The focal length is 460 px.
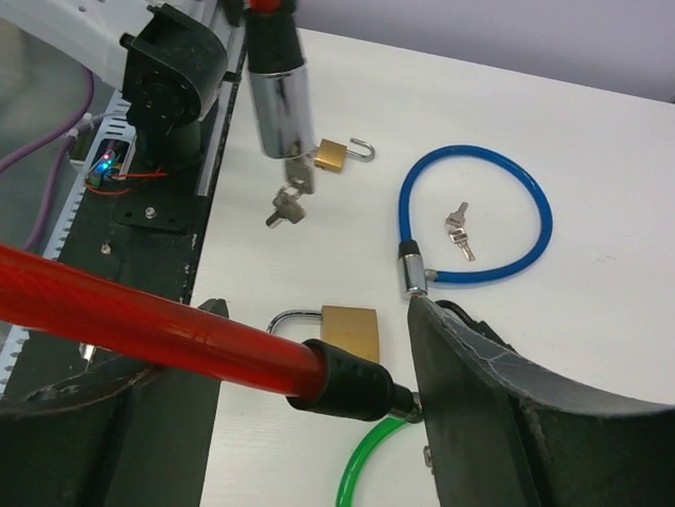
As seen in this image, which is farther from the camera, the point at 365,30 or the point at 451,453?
the point at 365,30

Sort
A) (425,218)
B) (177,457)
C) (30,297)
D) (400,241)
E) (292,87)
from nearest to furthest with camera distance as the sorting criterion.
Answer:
(30,297) → (177,457) → (292,87) → (400,241) → (425,218)

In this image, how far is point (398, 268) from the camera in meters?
0.461

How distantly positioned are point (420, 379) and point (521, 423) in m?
0.070

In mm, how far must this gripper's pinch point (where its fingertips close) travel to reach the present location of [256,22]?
105

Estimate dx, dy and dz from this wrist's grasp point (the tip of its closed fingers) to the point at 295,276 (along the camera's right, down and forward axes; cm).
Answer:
(-3.4, 0.5, 29.0)

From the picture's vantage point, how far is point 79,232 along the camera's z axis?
41.1 cm

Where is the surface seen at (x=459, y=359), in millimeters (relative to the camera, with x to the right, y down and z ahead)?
(25, 22, 95)

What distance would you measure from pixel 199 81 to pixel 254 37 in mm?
228

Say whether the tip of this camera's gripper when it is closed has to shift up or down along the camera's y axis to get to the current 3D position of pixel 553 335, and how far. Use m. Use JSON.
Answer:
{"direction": "down", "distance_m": 0.065}

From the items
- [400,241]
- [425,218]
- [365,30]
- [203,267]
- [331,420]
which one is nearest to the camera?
[331,420]

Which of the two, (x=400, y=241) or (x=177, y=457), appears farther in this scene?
(x=400, y=241)

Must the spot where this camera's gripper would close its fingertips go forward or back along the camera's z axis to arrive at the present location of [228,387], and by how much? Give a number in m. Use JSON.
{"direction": "forward", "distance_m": 0.225}

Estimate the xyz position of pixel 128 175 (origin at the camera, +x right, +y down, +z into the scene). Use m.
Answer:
(-0.208, -0.077, 0.446)

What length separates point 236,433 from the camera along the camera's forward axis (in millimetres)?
355

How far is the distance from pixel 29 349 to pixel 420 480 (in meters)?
0.329

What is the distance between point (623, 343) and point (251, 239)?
1.306 ft

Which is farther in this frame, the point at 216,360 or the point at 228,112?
the point at 228,112

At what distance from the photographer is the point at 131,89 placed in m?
0.373

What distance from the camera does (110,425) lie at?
0.066 m

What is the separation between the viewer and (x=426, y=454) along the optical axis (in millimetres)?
373

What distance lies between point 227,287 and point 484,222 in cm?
29.9

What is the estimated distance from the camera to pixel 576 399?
0.224ft

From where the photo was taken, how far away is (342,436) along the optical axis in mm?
371

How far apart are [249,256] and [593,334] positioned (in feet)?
1.184

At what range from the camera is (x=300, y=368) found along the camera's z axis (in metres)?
0.105

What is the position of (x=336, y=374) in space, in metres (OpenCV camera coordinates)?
(0.000, 0.029, 0.111)
